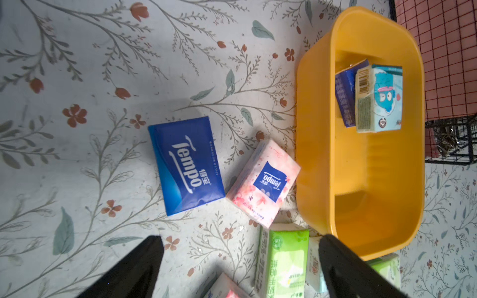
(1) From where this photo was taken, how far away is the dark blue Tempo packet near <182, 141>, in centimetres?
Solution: 14.3 cm
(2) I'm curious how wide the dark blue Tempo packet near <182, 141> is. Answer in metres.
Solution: 0.049 m
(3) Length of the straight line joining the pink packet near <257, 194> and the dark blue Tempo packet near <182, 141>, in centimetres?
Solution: 8.6 cm
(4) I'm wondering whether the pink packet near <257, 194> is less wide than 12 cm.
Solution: Yes
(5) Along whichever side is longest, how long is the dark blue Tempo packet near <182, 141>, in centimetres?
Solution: 7.1 cm
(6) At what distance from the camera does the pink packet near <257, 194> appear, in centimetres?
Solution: 16.7 cm
